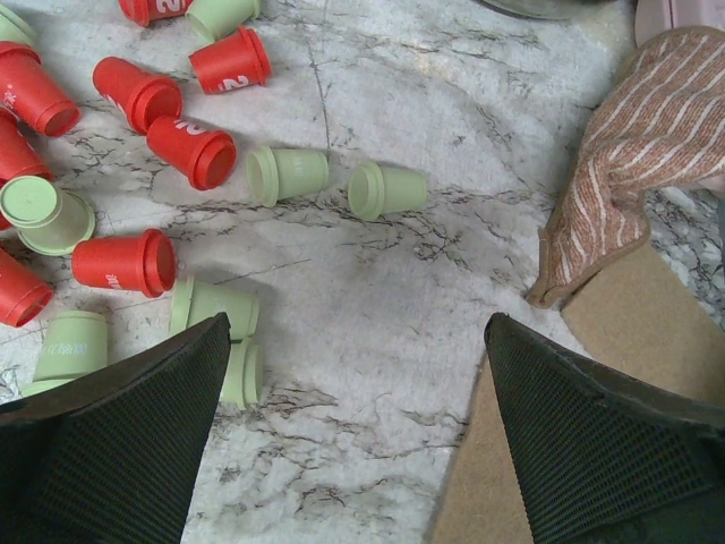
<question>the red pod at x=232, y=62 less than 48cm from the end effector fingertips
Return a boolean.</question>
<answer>true</answer>
